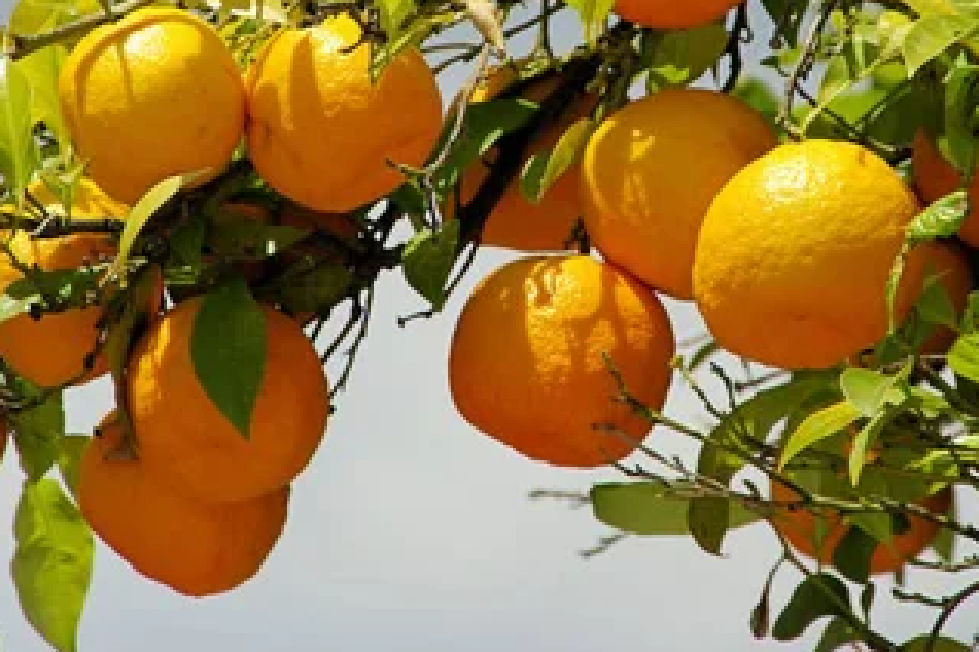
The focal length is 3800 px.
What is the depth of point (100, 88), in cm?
117.0
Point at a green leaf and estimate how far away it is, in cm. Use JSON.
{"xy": [50, 563], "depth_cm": 134.0}
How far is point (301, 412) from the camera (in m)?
1.223
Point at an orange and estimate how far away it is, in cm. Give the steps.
Position in the image: (807, 254)
Edges: (714, 335), (897, 177)
Size in pixels = √((897 - 714)² + (335 - 177)²) = 242 px
Actual size ≈ 7.3 cm
Depth = focal length × actual size / size in pixels = 3800 × 7.3 / 242 = 114.6 cm
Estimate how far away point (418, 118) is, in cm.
118.2
